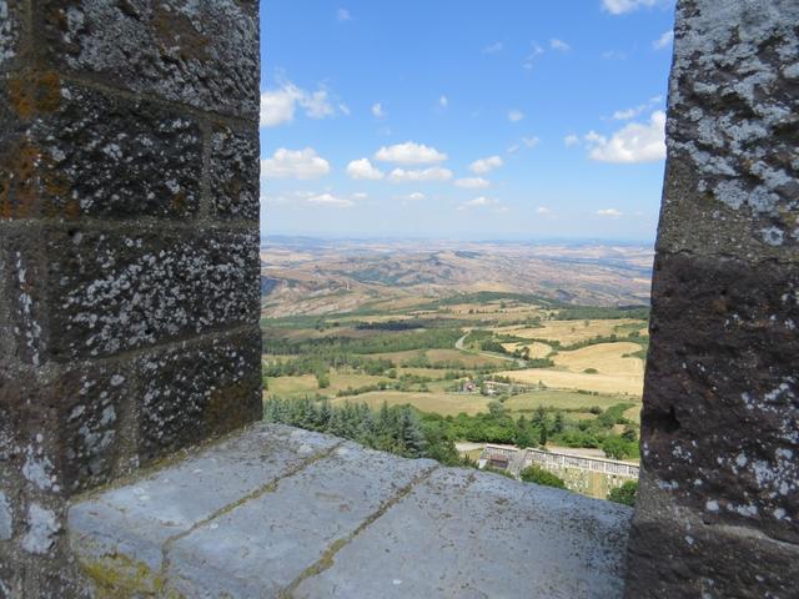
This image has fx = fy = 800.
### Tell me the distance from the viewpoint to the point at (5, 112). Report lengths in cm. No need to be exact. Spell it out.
one hundred six centimetres

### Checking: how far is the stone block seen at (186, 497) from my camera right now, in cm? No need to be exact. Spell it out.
one hundred eight centimetres

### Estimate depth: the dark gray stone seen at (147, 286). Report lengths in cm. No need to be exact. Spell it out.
one hundred nine centimetres

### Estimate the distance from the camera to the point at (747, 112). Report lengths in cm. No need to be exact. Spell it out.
one hundred centimetres

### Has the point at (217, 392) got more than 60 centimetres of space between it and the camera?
yes

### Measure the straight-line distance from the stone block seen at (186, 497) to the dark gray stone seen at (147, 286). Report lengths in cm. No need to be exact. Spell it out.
twenty-nine centimetres

